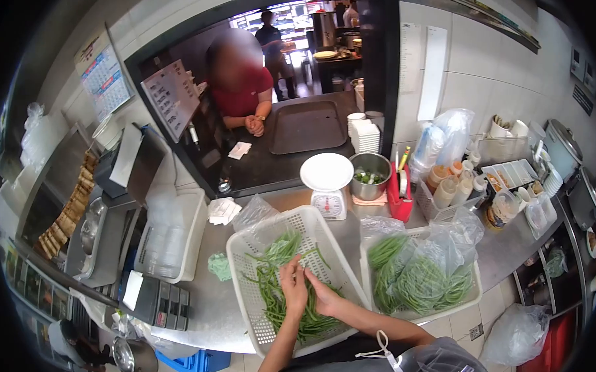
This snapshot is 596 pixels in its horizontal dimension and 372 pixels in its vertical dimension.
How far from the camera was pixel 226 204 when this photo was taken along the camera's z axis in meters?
0.77

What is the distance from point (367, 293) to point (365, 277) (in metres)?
0.04

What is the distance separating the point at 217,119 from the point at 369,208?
90.6 centimetres

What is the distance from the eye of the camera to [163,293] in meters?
0.46

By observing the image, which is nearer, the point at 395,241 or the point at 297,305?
the point at 297,305

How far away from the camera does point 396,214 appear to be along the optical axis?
0.60m

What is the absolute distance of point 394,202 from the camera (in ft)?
2.11

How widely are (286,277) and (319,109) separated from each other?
93.9 cm

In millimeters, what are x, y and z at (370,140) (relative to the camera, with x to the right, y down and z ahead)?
(258, -166, 686)

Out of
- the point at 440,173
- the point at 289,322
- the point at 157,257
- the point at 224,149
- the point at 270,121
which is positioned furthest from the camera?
the point at 270,121

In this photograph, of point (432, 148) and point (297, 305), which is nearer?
point (297, 305)

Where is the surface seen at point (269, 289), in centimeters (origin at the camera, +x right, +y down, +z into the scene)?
(-8.9, 31.3, 55.9)

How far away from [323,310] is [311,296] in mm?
51

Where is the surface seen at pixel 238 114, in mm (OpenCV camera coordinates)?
(-363, -436, 1140)

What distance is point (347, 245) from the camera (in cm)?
67.5

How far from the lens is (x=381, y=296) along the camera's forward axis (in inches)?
17.61

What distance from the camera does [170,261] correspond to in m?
0.57

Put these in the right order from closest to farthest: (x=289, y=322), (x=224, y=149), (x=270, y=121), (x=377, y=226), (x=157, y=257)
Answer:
(x=289, y=322)
(x=377, y=226)
(x=157, y=257)
(x=224, y=149)
(x=270, y=121)

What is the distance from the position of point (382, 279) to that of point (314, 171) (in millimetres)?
367

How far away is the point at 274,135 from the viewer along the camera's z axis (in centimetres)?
97.6

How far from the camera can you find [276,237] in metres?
0.62

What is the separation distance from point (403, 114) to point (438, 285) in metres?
0.53
